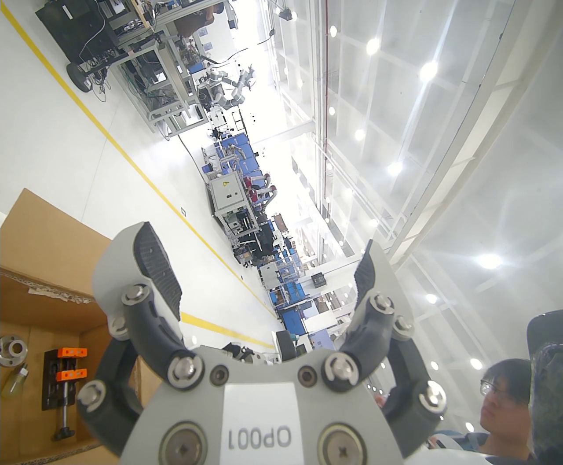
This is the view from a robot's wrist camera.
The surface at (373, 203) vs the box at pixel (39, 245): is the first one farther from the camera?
Yep
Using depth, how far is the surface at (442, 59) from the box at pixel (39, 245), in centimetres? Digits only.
489.3
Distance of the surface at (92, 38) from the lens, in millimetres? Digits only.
1535
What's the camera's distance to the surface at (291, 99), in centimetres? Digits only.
744.9
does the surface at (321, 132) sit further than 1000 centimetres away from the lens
Nope
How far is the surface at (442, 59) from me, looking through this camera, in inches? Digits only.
117.9
